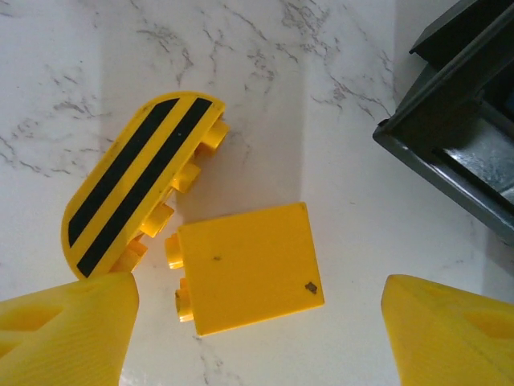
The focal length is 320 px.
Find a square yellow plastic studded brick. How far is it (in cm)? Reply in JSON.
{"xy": [249, 269], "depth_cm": 9.2}
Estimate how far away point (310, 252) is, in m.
0.10
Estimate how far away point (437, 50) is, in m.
0.12
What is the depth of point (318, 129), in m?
0.13
